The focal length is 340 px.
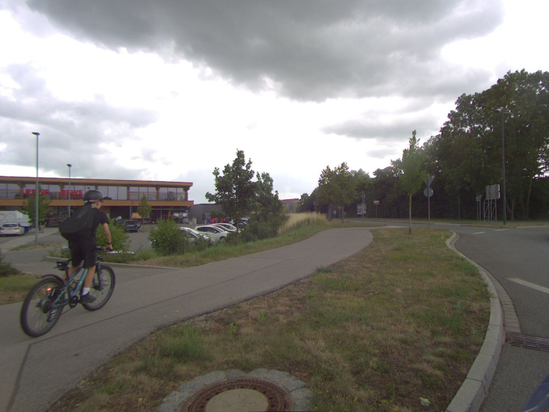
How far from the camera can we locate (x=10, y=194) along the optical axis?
5985 centimetres

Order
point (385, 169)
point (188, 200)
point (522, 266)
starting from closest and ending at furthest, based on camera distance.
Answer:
point (522, 266)
point (188, 200)
point (385, 169)

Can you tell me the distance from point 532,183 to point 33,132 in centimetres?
4618

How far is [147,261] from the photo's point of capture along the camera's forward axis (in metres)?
9.42

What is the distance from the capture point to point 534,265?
7844 mm

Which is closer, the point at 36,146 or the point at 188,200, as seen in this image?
the point at 36,146

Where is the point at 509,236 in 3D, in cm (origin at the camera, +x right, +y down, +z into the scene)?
(1020, 129, 1443)

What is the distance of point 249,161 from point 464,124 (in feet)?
107

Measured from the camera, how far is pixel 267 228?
80.1ft

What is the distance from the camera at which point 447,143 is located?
4019cm

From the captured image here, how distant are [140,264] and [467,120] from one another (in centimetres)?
4211

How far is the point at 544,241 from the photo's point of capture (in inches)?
489

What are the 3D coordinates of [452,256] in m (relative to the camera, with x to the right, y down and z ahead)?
(4.58, 1.26, 8.63)

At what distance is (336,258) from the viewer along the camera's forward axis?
352 inches

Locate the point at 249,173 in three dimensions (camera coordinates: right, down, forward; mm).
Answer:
(-1438, -1838, 19861)

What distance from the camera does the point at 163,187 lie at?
7061 cm

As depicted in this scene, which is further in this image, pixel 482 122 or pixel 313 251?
pixel 482 122

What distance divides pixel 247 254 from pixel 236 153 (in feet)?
38.0

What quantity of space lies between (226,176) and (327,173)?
23036 millimetres

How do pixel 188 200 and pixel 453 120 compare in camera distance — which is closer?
pixel 453 120

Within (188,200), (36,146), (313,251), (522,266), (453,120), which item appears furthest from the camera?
(188,200)

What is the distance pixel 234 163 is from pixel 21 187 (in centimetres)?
5724

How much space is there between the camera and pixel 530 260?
8655 mm
